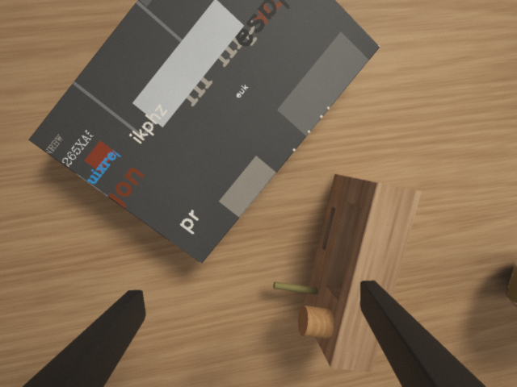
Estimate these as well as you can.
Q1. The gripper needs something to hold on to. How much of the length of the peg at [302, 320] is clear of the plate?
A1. approximately 0.7 inches

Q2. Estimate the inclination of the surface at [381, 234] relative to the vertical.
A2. approximately 90 degrees

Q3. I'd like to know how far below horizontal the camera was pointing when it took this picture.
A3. approximately 79 degrees

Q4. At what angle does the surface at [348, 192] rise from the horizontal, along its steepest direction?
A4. approximately 90 degrees

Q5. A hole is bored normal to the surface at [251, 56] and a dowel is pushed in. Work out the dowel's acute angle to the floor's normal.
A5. approximately 0 degrees

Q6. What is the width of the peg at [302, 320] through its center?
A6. approximately 0.7 inches

